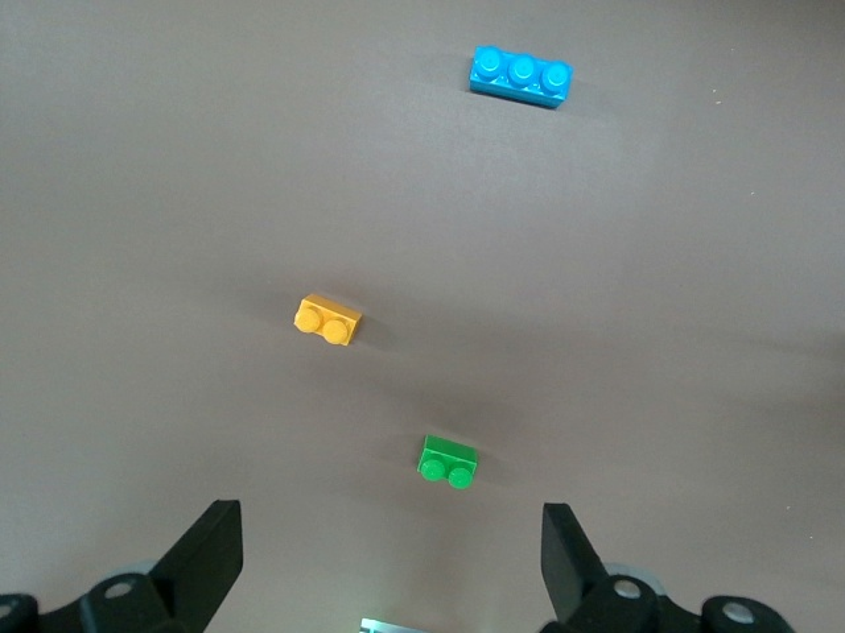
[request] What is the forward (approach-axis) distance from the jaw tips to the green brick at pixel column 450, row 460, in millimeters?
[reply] 406 mm
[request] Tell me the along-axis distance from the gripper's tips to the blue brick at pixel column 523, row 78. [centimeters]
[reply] 33.7 cm
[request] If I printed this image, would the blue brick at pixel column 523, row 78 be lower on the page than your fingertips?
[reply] no
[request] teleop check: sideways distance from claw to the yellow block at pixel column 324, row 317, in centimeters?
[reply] 10.0 cm left
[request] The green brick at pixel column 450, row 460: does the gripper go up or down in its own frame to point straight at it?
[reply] down
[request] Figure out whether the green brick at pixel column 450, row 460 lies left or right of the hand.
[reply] right
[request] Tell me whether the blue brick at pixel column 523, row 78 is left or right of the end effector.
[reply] right
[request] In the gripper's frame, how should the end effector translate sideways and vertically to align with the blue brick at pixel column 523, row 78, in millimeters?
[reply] 100 mm right, 262 mm up
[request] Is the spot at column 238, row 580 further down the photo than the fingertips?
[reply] yes
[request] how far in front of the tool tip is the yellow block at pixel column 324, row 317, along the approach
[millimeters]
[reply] 389 mm
